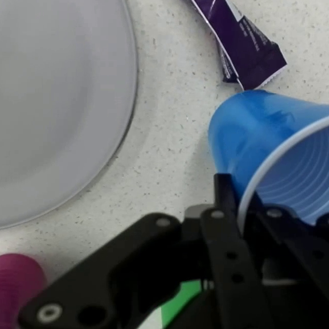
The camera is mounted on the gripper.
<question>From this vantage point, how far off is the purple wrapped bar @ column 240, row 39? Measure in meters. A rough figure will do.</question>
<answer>about 0.26 meters</answer>
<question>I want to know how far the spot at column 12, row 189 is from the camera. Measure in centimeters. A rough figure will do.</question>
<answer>about 31 centimeters</answer>
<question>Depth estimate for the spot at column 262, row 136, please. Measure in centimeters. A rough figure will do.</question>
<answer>about 15 centimeters</answer>
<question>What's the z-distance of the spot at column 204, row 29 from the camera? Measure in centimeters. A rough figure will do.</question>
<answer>about 29 centimeters</answer>
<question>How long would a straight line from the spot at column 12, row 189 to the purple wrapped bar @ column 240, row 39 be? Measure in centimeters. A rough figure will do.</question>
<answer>about 21 centimeters</answer>
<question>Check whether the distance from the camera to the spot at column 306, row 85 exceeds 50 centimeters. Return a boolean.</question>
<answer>false</answer>
